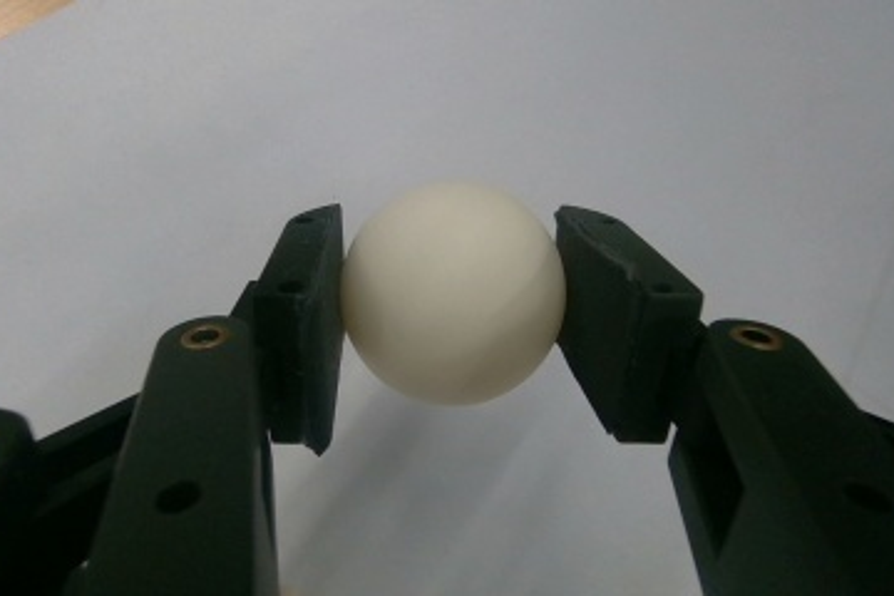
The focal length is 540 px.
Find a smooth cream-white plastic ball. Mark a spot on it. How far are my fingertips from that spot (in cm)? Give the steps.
Where the fingertips would meet: at (437, 274), depth ≈ 10.8 cm
Smooth cream-white plastic ball: at (453, 274), depth ≈ 8.9 cm
Ahead = object depth - fingertip depth = 8.9 - 10.8 = -1.9 cm
Right of the fingertips ≈ 0.2 cm
Down from the fingertips ≈ 0.1 cm
Total distance = √(ahead² + right² + down²) = √((-1.9)² + 0.2² + 0.1²) = 1.9 cm
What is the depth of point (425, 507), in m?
0.14
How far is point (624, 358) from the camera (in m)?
0.08
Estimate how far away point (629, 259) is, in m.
0.09
